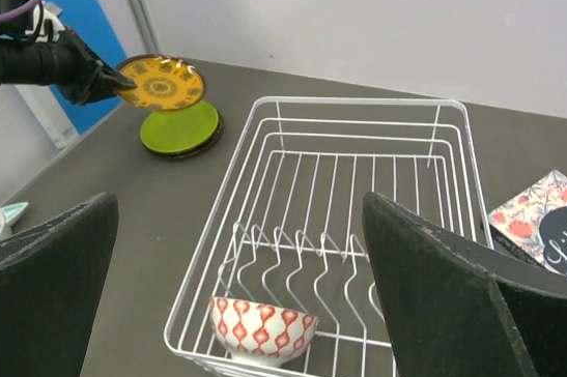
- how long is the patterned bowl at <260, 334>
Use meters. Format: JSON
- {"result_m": 0.097}
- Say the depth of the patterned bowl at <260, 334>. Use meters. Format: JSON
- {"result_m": 0.372}
